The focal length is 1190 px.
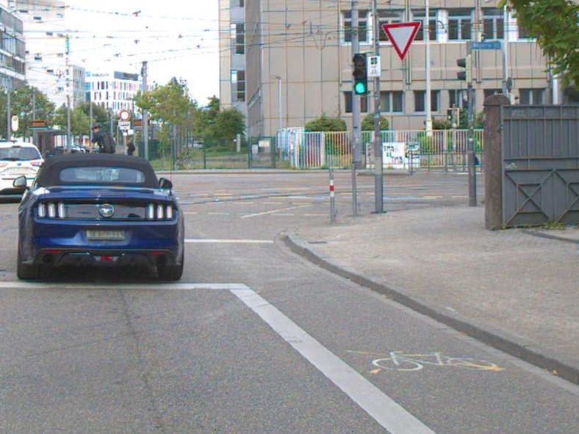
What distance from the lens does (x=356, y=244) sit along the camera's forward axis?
56.9 ft

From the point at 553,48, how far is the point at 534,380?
1456cm

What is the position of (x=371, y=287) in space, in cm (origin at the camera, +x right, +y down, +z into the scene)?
(88, 73, 1329)

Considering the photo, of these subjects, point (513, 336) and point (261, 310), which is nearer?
point (513, 336)

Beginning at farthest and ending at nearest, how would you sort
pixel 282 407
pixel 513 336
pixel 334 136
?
pixel 334 136, pixel 513 336, pixel 282 407

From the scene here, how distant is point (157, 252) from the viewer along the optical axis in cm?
1226

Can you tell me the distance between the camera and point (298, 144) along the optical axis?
67.4 metres

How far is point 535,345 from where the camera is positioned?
9.23 m

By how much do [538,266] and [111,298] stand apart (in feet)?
15.8

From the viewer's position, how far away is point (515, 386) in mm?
7943

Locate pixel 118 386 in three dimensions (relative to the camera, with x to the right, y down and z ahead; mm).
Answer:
(-1092, 1035, 7590)

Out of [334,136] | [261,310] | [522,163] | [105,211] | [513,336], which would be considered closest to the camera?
[513,336]

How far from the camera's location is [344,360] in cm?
873

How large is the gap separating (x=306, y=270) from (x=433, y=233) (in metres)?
3.89

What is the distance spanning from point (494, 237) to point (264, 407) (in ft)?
34.2

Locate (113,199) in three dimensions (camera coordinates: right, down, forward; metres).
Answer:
(-1.85, -0.17, 12.42)

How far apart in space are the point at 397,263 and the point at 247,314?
4.21m

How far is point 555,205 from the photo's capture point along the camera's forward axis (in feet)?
61.3

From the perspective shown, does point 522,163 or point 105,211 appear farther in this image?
point 522,163

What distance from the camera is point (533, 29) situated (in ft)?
75.2

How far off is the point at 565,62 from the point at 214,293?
1331 centimetres

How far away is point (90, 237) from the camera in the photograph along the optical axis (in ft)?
40.6
